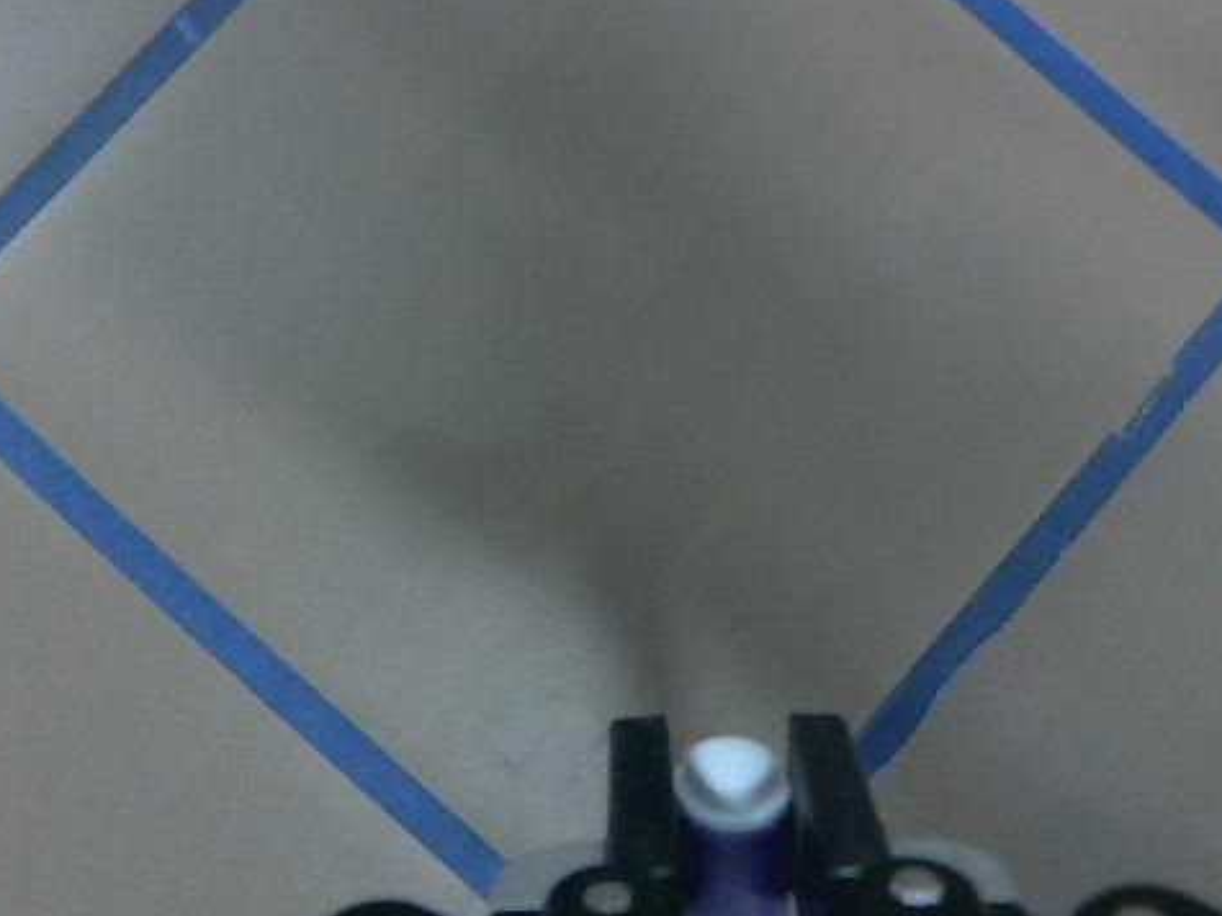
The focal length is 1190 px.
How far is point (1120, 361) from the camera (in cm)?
29.3
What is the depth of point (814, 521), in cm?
28.7
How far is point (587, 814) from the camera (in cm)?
27.9
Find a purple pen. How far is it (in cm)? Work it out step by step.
Pixel: (726, 783)
Endpoints: (685, 856), (788, 856)
Apparent size = 788 - 685 = 103 px
Real size: about 1.1 cm
Depth = focal length * real size / apparent size = 1190 * 1.1 / 103 = 12.7 cm
